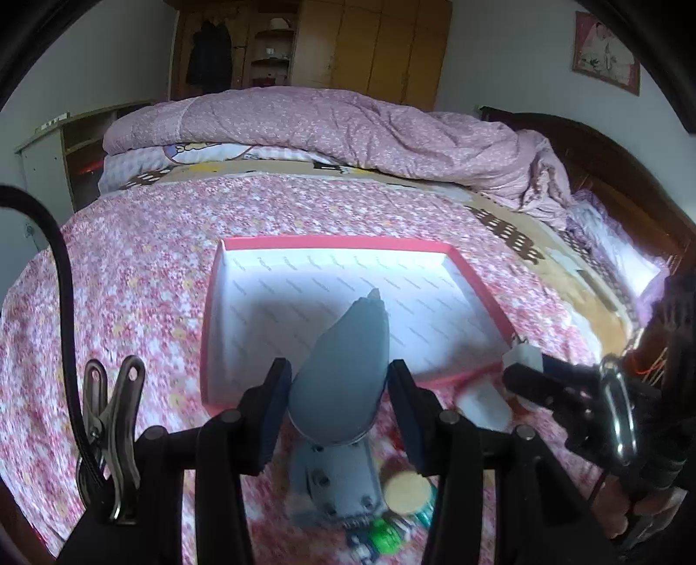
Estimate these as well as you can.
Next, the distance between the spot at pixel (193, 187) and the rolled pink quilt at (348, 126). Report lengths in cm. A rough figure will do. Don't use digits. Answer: Forty-seven centimetres
